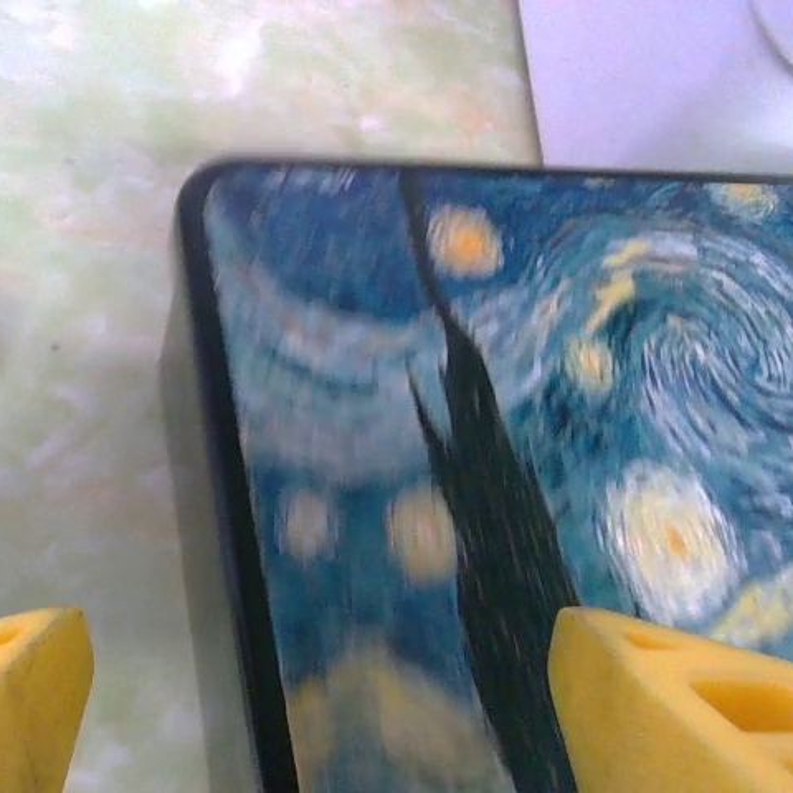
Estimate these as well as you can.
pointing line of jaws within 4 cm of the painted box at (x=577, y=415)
no
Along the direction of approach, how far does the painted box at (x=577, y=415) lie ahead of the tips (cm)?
4 cm
